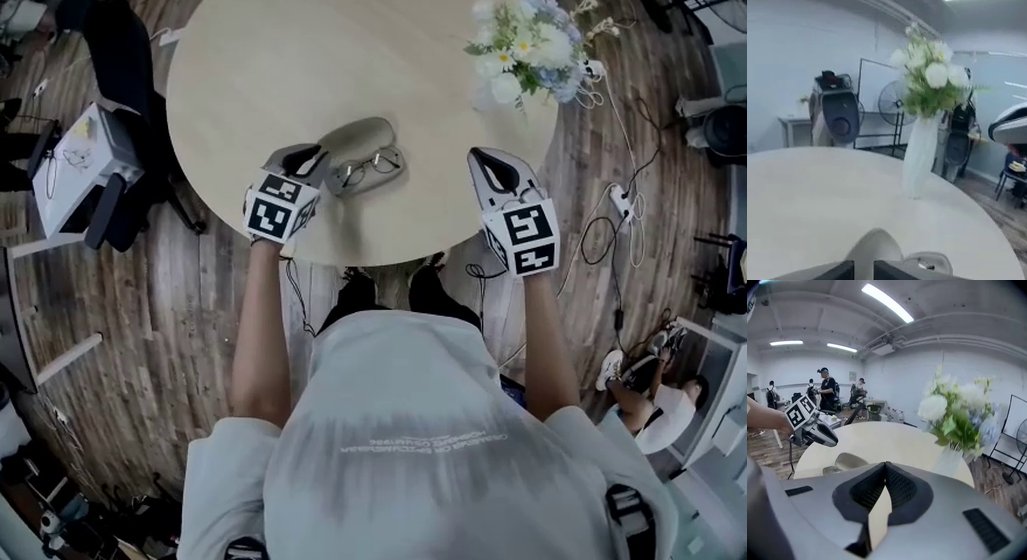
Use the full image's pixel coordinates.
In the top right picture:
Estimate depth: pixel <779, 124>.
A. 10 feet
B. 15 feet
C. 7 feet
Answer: C.
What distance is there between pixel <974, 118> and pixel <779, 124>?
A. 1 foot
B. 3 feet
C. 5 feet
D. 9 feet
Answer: D.
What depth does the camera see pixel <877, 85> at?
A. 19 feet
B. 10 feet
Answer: B.
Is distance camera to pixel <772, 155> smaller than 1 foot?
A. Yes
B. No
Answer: B.
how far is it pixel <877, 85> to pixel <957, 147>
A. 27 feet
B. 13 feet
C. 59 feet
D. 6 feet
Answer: D.
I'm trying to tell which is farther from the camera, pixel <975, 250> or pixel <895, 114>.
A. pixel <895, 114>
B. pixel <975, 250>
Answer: A.
